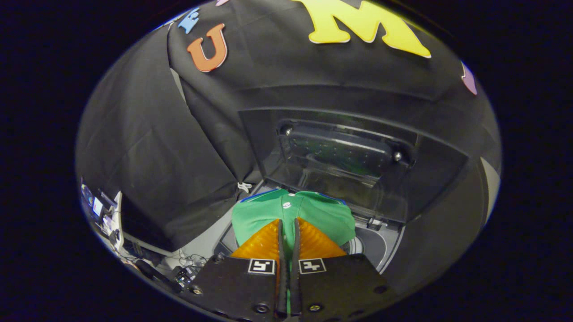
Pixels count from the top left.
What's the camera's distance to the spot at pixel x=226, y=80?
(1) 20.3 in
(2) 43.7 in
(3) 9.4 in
1
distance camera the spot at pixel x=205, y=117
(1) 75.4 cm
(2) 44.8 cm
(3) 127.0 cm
1
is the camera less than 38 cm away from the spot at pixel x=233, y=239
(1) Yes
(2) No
1
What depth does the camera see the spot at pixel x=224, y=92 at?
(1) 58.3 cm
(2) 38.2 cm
1
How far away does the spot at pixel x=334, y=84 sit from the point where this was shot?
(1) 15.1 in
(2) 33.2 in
1
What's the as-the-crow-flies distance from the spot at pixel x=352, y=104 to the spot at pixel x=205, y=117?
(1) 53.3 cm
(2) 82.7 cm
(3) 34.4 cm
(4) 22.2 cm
2
